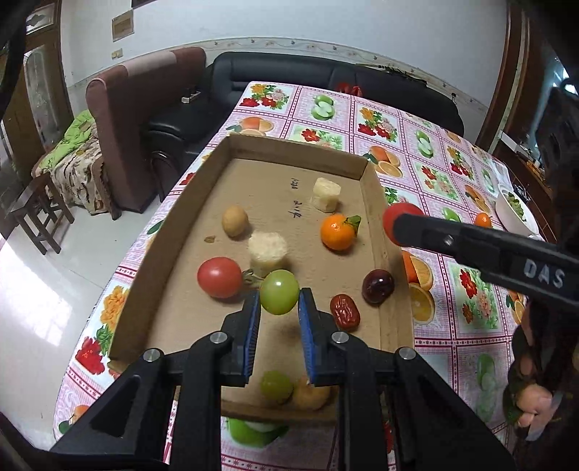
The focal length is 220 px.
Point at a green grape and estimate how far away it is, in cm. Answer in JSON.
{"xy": [279, 296], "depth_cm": 11.2}
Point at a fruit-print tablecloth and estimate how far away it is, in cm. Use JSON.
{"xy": [452, 319], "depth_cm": 17.8}
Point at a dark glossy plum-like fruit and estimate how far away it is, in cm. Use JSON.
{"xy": [378, 286], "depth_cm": 17.3}
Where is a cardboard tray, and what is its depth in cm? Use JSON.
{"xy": [375, 203], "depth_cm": 24.8}
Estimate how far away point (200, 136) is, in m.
1.08
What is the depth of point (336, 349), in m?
0.07
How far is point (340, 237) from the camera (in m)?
0.20
